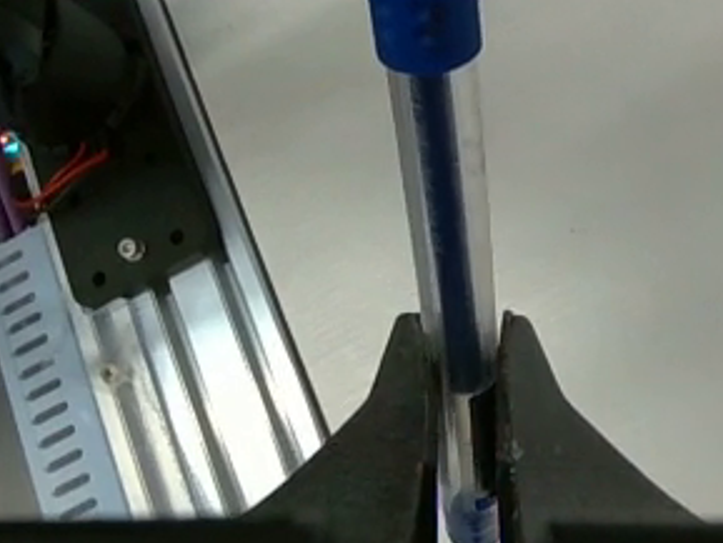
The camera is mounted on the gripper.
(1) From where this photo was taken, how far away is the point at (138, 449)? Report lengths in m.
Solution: 0.430 metres
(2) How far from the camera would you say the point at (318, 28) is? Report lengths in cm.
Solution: 43.7 centimetres
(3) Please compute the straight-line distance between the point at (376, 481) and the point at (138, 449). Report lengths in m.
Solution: 0.358 metres
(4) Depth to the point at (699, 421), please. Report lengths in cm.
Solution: 35.2 centimetres
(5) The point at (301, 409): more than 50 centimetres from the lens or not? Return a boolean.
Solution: false
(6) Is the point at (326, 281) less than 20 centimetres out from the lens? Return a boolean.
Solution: false
